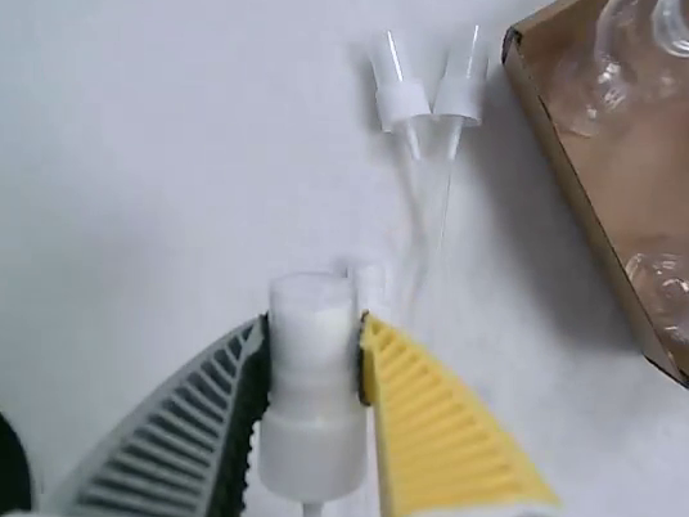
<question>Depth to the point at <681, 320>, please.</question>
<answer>Approximately 259 millimetres.</answer>
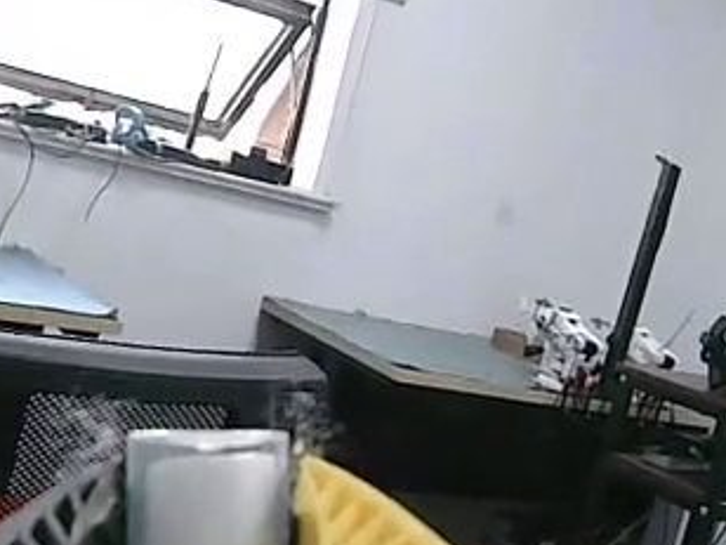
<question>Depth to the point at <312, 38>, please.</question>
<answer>Approximately 2413 millimetres.</answer>
